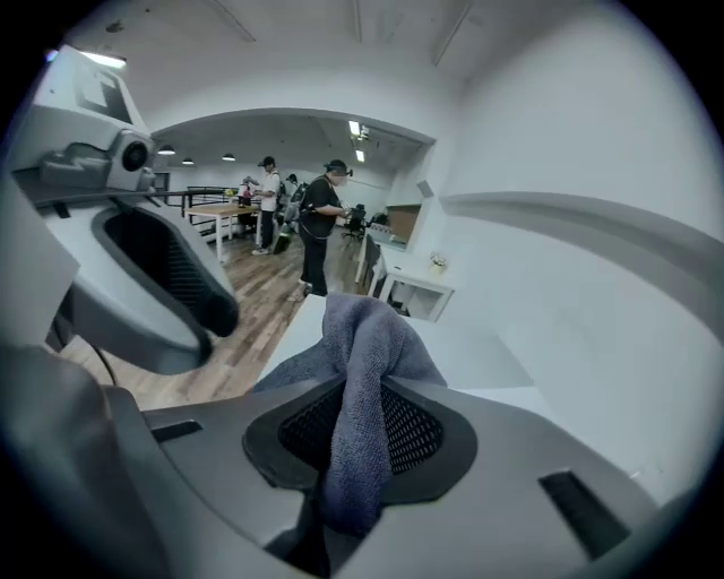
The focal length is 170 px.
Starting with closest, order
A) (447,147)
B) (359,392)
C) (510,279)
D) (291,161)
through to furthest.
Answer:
(359,392), (510,279), (447,147), (291,161)

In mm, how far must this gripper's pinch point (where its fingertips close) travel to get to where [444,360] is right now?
542

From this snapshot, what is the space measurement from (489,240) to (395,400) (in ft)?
4.268

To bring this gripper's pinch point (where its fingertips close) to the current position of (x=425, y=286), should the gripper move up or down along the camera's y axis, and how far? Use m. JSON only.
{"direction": "up", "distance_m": 0.080}

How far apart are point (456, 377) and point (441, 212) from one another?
177.0 centimetres

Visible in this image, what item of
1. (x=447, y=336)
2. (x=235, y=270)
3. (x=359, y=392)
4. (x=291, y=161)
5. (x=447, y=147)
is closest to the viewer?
(x=359, y=392)

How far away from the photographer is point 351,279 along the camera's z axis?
8.495 feet

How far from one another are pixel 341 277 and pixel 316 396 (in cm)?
253.4

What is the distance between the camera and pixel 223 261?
208.6cm

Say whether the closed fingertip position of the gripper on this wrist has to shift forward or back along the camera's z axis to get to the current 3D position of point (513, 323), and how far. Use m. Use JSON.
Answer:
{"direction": "forward", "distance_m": 0.593}

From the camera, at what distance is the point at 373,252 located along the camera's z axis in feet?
6.527

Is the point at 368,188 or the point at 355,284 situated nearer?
the point at 355,284

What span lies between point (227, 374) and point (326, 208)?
4.863 ft

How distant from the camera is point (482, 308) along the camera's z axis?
950 millimetres

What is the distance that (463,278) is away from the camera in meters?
1.218

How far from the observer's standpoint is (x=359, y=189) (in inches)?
186.36

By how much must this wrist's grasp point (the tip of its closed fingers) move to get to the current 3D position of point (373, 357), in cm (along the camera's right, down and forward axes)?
(1.3, -0.9, 0.1)

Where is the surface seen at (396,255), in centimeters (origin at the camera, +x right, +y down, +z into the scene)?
(32.6, -35.6, 168.8)

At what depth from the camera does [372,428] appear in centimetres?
8.5

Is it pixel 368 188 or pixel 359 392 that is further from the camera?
pixel 368 188

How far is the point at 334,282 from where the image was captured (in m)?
2.408

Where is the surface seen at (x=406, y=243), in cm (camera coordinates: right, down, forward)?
(61.3, -67.3, 238.2)

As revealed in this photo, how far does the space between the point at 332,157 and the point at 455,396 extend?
18.120 feet

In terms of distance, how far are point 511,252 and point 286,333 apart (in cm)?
117.3

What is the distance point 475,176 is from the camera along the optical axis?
3.341 ft

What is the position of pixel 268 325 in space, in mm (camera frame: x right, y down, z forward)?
(-858, 314, 1400)

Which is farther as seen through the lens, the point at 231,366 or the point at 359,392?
the point at 231,366
